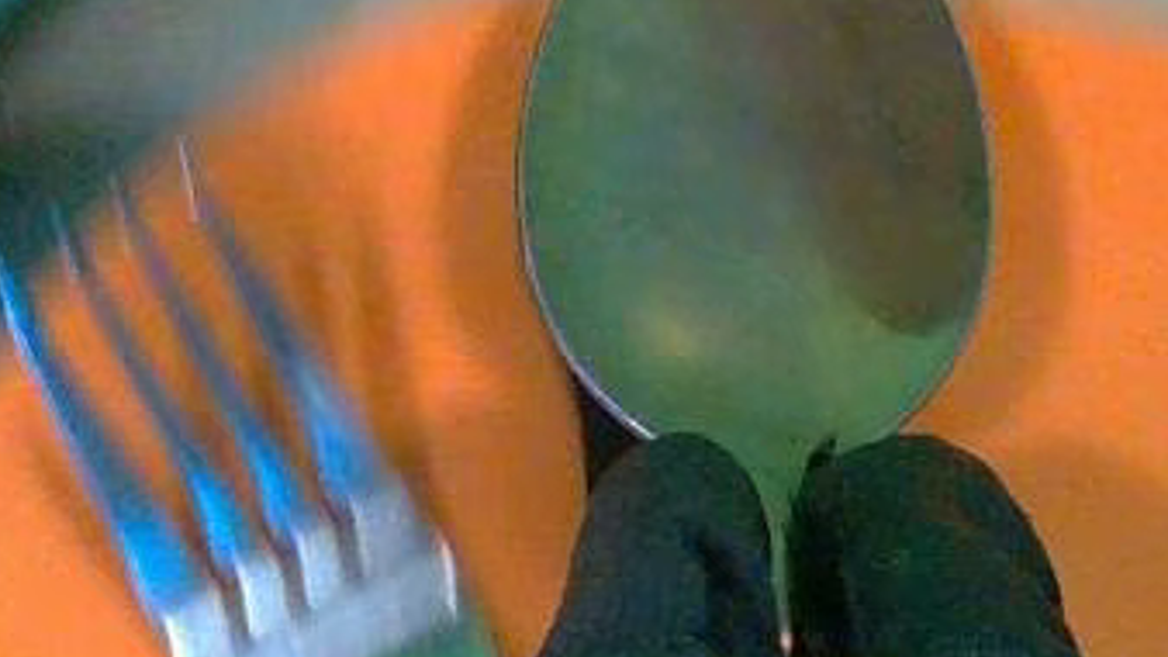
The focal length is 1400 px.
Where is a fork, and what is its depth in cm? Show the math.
Location: (326, 644)
Edges: (147, 615), (406, 491)
Apparent size = sqrt((406 - 147)**2 + (615 - 491)**2) = 287 px
Real size ~ 2.4 cm
Distance = focal length * real size / apparent size = 1400 * 2.4 / 287 = 11.7 cm
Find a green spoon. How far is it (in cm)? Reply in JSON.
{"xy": [751, 171], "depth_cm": 12.9}
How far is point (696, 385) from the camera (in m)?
0.122
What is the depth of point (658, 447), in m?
0.101
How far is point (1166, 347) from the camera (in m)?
0.128
